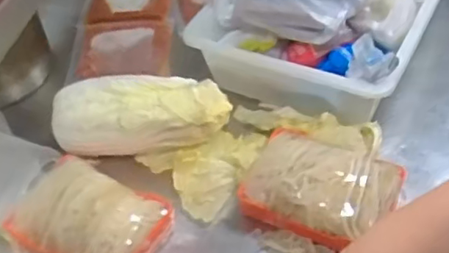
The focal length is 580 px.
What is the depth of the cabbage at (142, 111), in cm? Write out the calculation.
Opposite edges: (51, 118), (231, 111)
Real size ~ 22.7 cm
Size in pixels = sqrt((231 - 51)**2 + (118 - 111)**2) = 180 px
Depth = focal length * real size / size in pixels = 580 * 22.7 / 180 = 73.1 cm
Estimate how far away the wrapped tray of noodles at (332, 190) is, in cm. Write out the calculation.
Opposite edges: (257, 157), (392, 210)
Real size ~ 16.7 cm
Size in pixels = sqrt((392 - 257)**2 + (210 - 157)**2) = 145 px
Depth = focal length * real size / size in pixels = 580 * 16.7 / 145 = 66.8 cm
